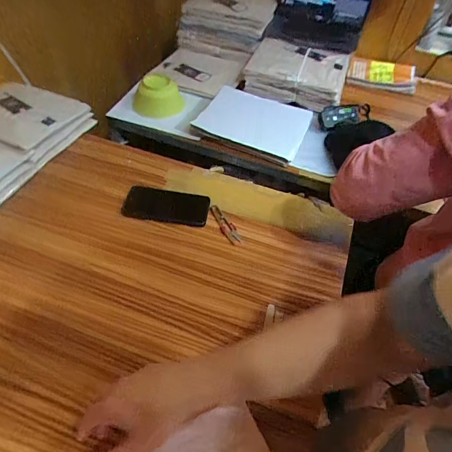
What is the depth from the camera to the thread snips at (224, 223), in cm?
71.0
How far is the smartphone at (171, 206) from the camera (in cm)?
72.2
